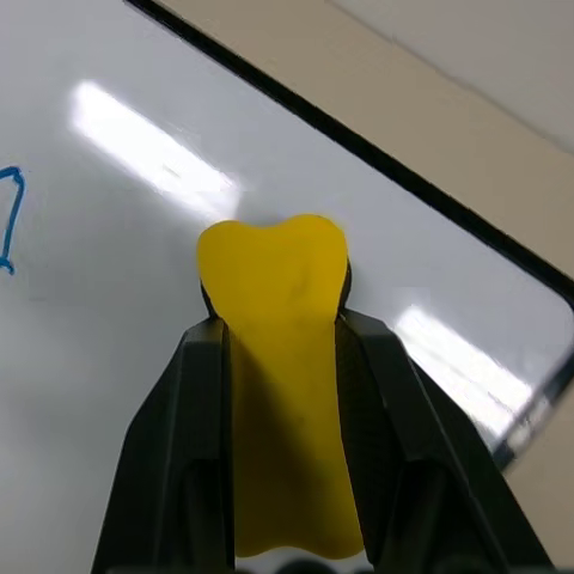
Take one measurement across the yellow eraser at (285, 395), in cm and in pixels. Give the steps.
Actual span: about 6.3 cm
Endpoints: (270, 226), (299, 546)
Apparent span = sqrt((299 - 270)^2 + (546 - 226)^2) = 321 px
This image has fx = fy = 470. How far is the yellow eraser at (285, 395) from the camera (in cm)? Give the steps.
Depth = focal length * actual span / apparent span = 470 * 6.3 / 321 = 9.2 cm
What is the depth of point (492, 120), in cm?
12.2
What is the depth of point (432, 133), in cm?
12.3
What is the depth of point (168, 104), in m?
0.129
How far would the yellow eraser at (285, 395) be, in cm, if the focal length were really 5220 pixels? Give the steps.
Depth = focal length * actual span / apparent span = 5220 * 6.3 / 321 = 102.4 cm
